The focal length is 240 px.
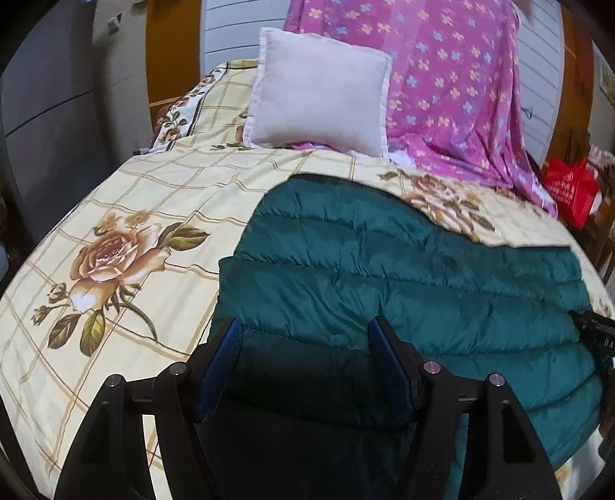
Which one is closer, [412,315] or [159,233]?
[412,315]

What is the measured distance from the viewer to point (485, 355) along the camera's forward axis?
10.3 cm

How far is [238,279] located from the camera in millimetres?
141

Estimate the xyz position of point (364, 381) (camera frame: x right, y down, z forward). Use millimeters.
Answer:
(27, 61, 97)

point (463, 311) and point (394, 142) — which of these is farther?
point (394, 142)

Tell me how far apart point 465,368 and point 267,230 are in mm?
153

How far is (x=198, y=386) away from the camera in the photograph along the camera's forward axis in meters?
0.063

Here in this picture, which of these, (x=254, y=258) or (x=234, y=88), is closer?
(x=254, y=258)

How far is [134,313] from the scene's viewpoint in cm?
19.7

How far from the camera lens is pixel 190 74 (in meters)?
0.774

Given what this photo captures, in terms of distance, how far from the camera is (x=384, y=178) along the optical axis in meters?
0.462

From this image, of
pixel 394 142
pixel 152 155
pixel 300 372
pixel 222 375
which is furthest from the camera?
pixel 394 142

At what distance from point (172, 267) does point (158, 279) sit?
22 mm

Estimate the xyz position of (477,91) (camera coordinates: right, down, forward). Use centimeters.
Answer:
(62.2, -59.0, 55.9)

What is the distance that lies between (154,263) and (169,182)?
232mm

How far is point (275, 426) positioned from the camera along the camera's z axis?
0.277 ft

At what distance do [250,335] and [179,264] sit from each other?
18.7cm

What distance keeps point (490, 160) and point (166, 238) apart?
102.4cm

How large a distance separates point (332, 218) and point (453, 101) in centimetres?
87.6

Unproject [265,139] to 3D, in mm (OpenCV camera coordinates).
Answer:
(-114, -300, 597)

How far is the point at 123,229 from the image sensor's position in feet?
0.987

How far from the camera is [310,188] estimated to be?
0.184 metres

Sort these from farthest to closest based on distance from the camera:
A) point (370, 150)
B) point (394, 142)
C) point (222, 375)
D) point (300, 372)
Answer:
point (394, 142) > point (370, 150) > point (300, 372) > point (222, 375)
